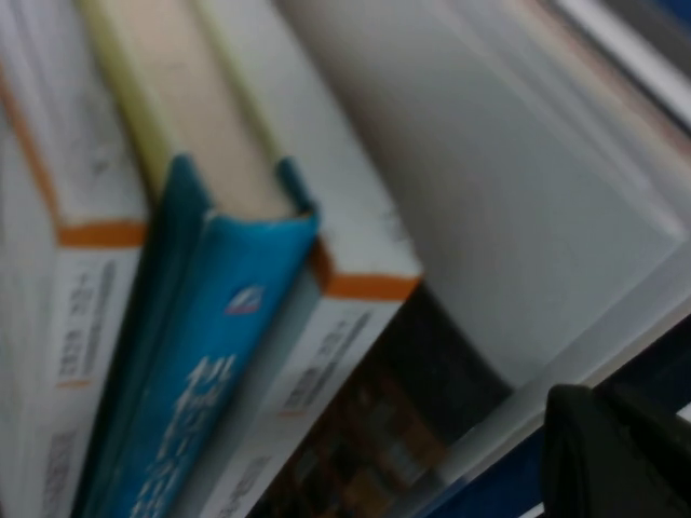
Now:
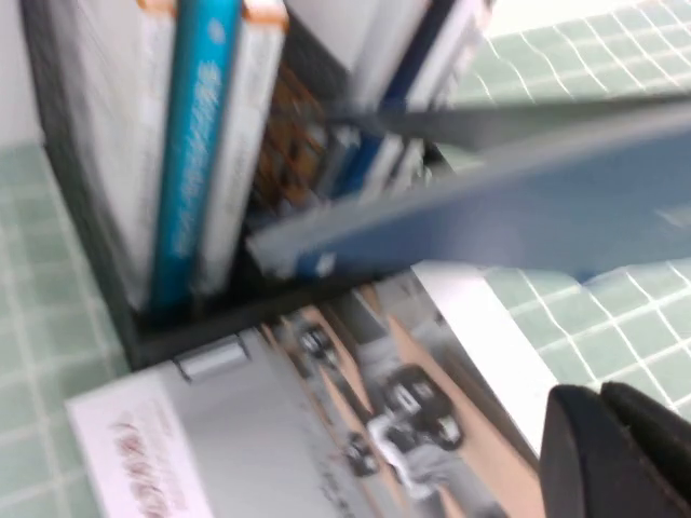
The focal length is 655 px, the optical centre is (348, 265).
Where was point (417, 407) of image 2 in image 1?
out of view
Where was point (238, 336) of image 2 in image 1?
out of view
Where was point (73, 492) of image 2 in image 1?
out of view
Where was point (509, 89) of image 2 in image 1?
hidden
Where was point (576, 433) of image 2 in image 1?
on the gripper
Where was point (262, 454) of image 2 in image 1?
out of view
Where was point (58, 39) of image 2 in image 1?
out of view
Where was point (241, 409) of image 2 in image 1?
out of view
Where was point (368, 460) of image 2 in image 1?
out of view
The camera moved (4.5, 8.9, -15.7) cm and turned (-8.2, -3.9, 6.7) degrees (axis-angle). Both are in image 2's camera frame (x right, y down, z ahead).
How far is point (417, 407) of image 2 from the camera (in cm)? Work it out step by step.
In image 1: out of view, so can't triangulate
Estimated depth ≈ 42.2 cm
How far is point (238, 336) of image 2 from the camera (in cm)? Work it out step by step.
In image 1: out of view, so can't triangulate
Estimated depth ≈ 47.3 cm
